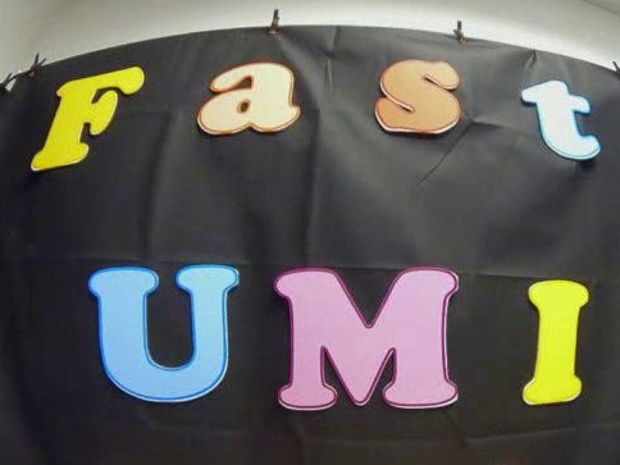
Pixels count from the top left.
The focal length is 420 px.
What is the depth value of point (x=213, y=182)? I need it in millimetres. ~877mm.
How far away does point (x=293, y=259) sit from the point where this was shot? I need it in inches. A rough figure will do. ~31in.
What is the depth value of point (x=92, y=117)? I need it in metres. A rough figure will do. ~0.97m.
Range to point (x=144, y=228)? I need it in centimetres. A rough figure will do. ~83cm.
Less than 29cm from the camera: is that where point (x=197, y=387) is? No.
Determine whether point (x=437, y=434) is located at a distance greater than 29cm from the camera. Yes.
